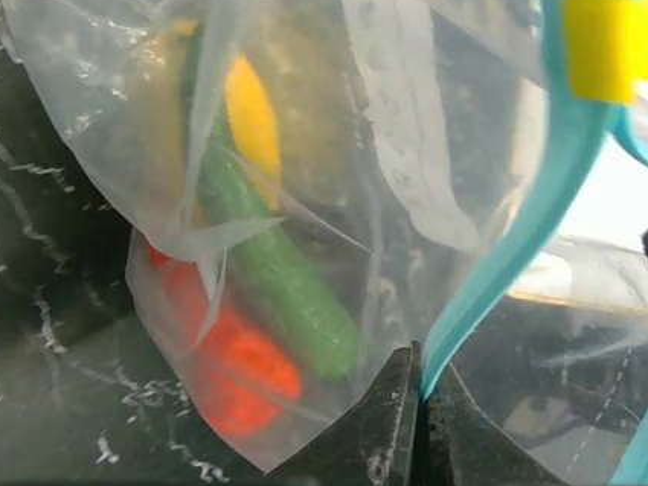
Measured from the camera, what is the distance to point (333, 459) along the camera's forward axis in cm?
8.3

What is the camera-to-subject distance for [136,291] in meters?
0.355

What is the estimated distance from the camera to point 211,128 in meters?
0.302

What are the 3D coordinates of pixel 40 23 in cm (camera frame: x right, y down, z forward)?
(-12.6, -9.9, 32.5)

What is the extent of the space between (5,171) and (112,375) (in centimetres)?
11.1

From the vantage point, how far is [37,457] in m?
0.330

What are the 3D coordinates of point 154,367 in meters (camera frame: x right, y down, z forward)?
(-0.089, 0.068, 0.370)

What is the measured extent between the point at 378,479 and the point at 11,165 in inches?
11.48

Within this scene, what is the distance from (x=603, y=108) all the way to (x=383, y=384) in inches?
2.25

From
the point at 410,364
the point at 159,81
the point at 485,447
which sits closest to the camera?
the point at 485,447

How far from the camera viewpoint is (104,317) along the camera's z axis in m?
0.352

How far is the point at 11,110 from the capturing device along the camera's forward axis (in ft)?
1.052

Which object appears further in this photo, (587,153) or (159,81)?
(159,81)

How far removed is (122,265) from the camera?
0.357 m

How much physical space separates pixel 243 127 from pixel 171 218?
0.056 m

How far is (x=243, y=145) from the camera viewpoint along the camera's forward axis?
294mm

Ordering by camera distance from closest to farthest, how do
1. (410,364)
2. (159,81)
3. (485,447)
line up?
1. (485,447)
2. (410,364)
3. (159,81)

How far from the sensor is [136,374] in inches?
14.29

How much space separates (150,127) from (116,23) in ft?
0.181

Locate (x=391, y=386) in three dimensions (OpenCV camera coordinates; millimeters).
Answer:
(12, 25, 112)

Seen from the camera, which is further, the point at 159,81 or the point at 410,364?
the point at 159,81

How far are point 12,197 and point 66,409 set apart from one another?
104 millimetres
